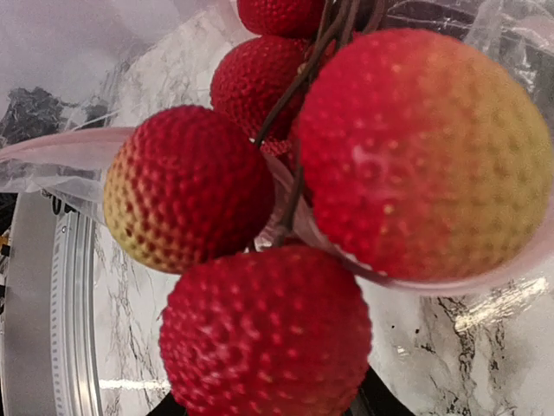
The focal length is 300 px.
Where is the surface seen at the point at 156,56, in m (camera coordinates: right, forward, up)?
(-0.176, 0.401, 0.230)

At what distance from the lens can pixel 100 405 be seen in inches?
8.54

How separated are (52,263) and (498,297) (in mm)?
504

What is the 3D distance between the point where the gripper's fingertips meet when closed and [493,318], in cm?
10.6

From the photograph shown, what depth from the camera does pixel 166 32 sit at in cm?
42.7

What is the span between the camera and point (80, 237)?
1.078 feet

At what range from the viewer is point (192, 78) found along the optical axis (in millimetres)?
310

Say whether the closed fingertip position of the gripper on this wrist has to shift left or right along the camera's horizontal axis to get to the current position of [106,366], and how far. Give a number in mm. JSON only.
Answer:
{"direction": "left", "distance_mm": 158}

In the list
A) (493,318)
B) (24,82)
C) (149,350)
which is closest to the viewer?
(493,318)

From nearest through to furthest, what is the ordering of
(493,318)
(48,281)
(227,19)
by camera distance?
(493,318)
(227,19)
(48,281)

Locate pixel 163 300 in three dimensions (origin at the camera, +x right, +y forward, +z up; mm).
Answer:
(-83, 216, -74)

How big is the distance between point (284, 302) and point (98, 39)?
61.0cm

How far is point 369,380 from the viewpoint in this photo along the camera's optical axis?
0.07 metres

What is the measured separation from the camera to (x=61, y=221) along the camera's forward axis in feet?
1.26

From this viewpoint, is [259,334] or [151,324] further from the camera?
[151,324]

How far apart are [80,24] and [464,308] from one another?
65.2 centimetres

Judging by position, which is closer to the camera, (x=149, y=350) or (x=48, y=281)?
(x=149, y=350)

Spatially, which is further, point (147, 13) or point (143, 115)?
point (147, 13)

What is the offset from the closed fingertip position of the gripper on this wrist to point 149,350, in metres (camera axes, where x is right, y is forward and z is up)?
(-0.098, 0.113, -0.064)

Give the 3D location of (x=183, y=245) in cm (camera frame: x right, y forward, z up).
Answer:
(-1.8, 6.1, -0.9)

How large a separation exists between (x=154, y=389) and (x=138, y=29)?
0.55 meters

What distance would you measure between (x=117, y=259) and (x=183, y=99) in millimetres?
181

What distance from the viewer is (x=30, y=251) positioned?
17.40 inches

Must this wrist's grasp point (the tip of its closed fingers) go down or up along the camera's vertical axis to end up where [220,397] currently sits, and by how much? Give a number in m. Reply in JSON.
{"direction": "up", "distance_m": 0.017}

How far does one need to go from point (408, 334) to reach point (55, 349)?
405 millimetres

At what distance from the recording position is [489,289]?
113 millimetres

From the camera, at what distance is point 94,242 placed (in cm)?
30.2
